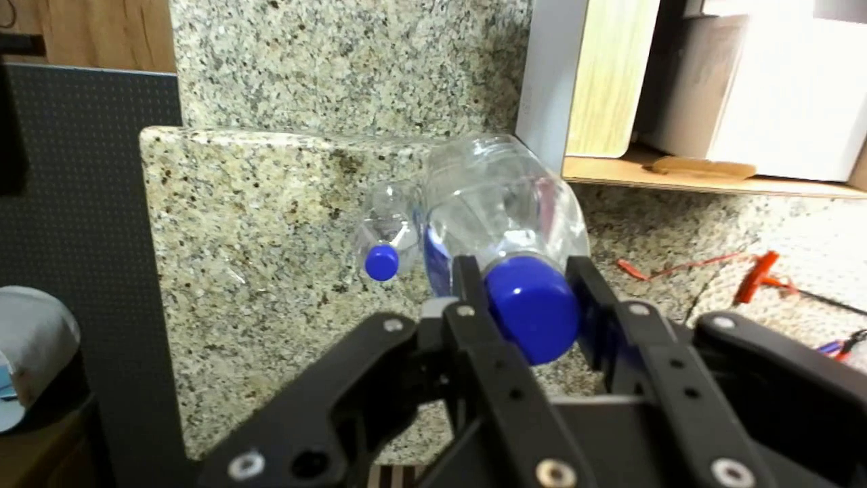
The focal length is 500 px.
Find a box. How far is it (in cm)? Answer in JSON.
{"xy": [766, 104], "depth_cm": 48.2}
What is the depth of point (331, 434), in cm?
8.8
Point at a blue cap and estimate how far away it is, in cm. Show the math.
Position in the image: (534, 302)
Edges: (506, 259), (561, 355)
Size in the image = √((561 − 506)² + (355 − 259)²) = 111 px
Actual size ≈ 3.3 cm
Distance = focal length × actual size / size in the image = 500 × 3.3 / 111 = 14.9 cm
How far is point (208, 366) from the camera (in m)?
0.685
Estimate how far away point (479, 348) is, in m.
0.105
